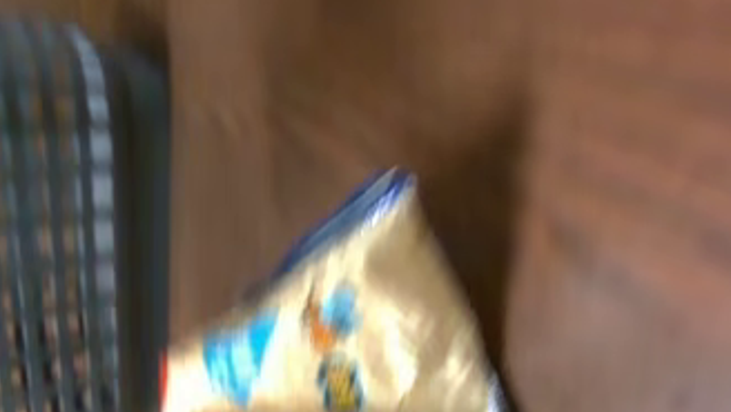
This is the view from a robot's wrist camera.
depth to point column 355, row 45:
0.276m
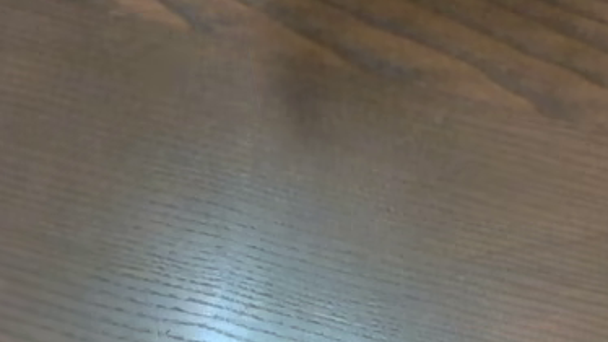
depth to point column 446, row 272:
0.244m
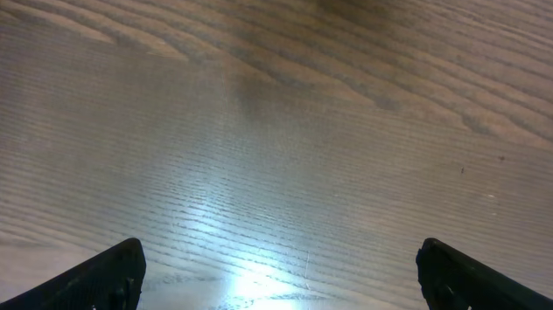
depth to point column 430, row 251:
0.087m
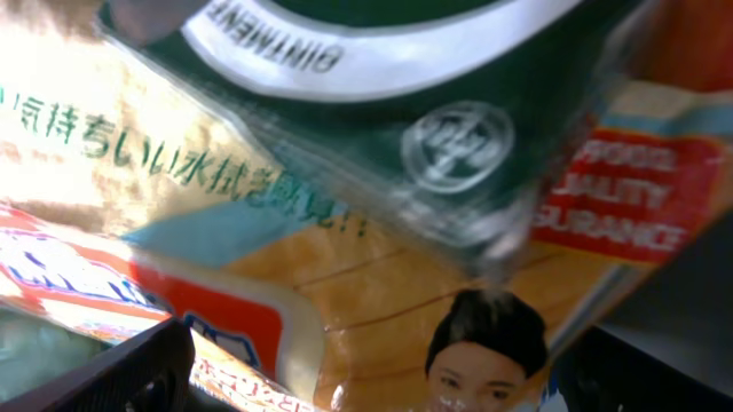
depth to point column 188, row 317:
0.096m
